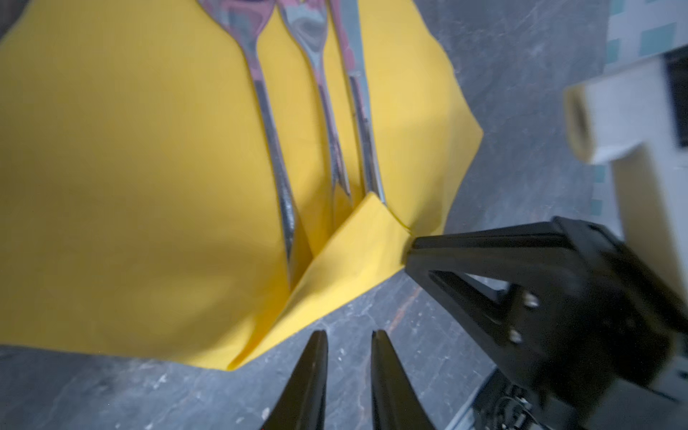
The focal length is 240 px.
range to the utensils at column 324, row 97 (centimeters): 11.3
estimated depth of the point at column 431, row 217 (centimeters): 17.1
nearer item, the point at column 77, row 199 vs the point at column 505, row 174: point at column 77, row 199
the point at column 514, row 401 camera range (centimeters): 27.2
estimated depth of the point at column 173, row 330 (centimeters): 9.6
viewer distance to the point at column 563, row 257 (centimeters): 10.5
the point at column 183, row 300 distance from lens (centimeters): 9.6
